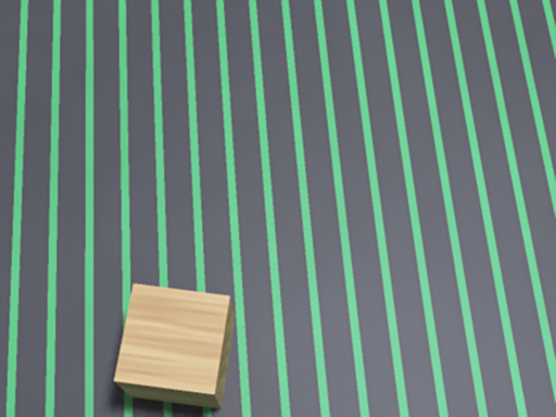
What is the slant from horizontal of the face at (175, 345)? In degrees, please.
0
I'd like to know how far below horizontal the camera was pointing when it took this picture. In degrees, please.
69
